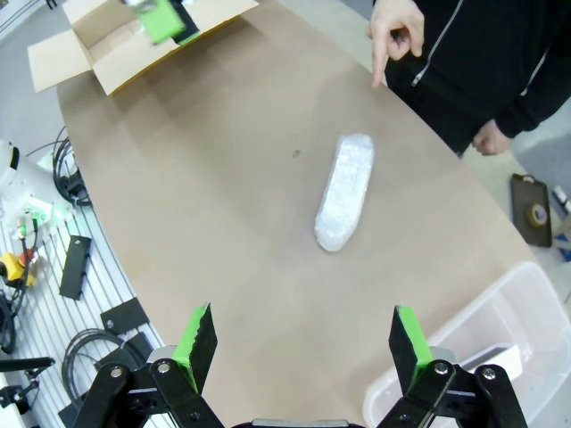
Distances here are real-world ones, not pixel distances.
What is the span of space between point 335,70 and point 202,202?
1.219ft

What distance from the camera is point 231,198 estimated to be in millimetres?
525

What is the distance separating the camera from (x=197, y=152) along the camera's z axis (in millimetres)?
556

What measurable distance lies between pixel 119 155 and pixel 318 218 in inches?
16.07

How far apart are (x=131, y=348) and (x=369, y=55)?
1.90 meters

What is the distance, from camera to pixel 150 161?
55.5 centimetres

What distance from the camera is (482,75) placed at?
49.1 centimetres

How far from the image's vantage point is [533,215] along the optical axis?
4.659 feet

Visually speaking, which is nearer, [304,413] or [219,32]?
[304,413]

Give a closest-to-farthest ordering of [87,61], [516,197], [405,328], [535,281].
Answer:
1. [405,328]
2. [535,281]
3. [87,61]
4. [516,197]

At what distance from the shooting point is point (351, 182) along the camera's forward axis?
440 millimetres

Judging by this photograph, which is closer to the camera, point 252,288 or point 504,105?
point 252,288

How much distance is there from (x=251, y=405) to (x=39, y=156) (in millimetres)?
2077

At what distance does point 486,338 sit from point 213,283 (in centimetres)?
45.3

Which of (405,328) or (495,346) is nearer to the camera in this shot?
(405,328)

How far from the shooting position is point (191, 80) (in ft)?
2.00

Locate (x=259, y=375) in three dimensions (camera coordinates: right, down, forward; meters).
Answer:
(-0.038, 0.227, 0.438)

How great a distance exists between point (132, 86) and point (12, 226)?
47.6 cm

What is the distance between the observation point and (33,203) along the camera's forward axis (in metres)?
0.61

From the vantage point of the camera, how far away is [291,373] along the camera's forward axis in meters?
0.44

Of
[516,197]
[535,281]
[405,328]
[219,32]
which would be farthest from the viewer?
[516,197]

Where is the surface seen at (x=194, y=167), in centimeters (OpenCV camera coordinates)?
(-16.0, -9.5, 54.6)

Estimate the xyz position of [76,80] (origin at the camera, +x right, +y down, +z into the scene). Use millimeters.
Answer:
(-532, -359, 646)
